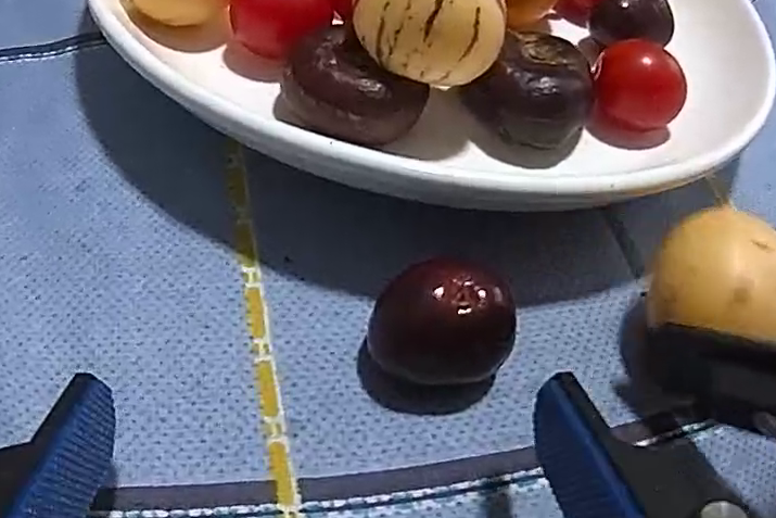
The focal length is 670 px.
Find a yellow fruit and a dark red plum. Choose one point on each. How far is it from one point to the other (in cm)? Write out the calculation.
Yellow fruit: at (726, 275), depth ≈ 13.0 cm
Dark red plum: at (442, 320), depth ≈ 13.3 cm
Offset in the image plane ≈ 6.7 cm
Depth offset = 13.3 - 13.0 = 0.3 cm
Straight-line distance = sqrt(offset in the image plane^2 + depth offset^2) = sqrt(6.7^2 + 0.3^2) = 6.7 cm
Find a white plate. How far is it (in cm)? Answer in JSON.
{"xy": [729, 20], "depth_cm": 22.1}
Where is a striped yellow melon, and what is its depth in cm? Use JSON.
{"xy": [428, 14], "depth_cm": 15.5}
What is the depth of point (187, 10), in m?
0.197
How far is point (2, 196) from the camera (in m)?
0.178
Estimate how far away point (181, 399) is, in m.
0.143
